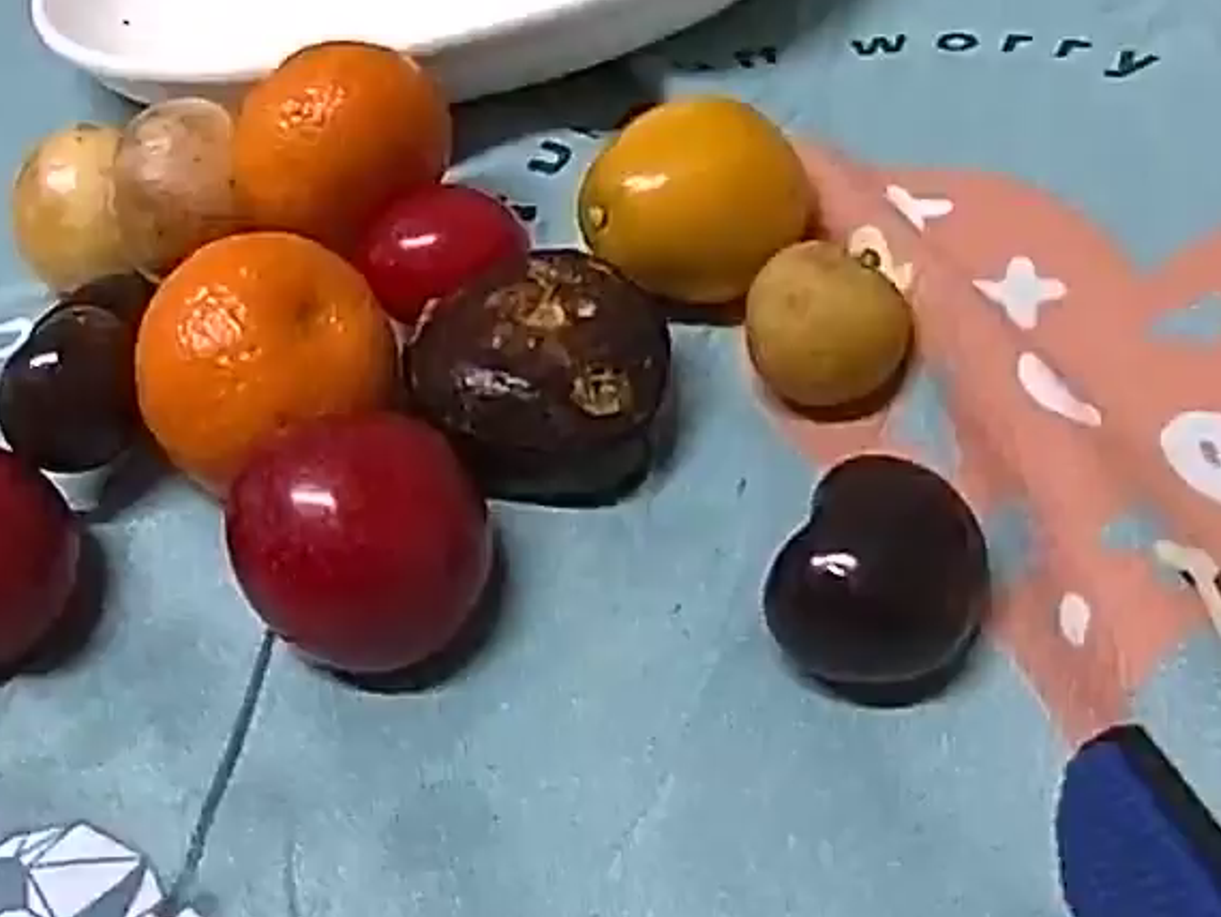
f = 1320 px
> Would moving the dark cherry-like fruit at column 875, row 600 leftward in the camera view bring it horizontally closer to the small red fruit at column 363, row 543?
yes
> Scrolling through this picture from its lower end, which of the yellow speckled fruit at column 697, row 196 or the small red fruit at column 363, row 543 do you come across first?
the small red fruit
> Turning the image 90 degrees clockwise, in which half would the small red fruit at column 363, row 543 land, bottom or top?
top
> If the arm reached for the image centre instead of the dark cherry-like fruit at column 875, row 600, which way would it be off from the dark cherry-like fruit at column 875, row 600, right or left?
left
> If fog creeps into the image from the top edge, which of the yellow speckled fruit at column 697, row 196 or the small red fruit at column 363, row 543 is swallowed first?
the yellow speckled fruit
